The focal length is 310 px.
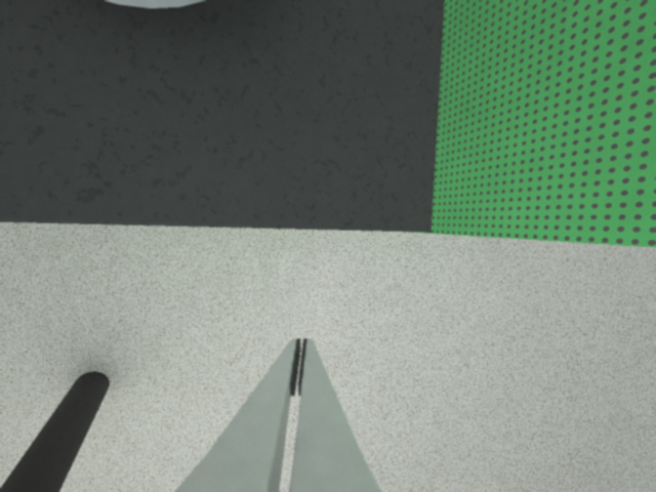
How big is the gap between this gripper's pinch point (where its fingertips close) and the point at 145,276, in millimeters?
1002

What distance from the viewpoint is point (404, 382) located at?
1.412 meters

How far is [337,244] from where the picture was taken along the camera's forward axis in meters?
1.219

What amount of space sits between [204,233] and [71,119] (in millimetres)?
906

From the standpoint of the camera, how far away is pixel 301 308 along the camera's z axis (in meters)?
1.179

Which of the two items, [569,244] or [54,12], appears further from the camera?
[569,244]

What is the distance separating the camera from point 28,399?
866 millimetres

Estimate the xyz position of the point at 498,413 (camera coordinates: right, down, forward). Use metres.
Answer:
(0.934, 0.917, 1.700)

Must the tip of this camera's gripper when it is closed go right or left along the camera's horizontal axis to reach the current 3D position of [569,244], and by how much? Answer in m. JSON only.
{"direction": "right", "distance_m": 1.440}

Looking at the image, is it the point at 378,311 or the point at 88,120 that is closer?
the point at 88,120

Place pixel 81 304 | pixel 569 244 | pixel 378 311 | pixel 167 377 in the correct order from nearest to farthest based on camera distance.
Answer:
1. pixel 81 304
2. pixel 167 377
3. pixel 378 311
4. pixel 569 244

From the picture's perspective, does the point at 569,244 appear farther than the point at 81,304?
Yes

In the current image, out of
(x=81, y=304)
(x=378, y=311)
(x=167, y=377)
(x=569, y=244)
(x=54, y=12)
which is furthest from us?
(x=569, y=244)

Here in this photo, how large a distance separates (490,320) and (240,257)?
1.314m

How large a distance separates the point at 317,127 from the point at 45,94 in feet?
0.466

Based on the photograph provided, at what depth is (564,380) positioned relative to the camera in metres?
1.932

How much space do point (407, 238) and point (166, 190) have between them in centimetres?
125.8

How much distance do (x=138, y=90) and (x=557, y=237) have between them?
0.511m

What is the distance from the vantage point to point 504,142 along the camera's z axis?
513 mm

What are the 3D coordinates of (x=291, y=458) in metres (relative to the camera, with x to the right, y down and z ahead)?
(-0.142, 0.829, 1.212)

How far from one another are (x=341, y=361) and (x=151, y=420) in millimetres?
687

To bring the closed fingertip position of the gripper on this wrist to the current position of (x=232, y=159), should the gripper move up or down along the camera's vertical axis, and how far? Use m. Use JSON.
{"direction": "up", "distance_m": 0.092}

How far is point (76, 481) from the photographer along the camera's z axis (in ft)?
3.045

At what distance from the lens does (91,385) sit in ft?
2.798

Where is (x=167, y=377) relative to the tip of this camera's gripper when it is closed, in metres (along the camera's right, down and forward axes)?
(-0.510, 0.388, 0.882)

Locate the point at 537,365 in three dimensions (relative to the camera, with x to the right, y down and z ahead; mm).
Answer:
(1220, 695, 1808)

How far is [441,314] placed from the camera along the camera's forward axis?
4.823ft
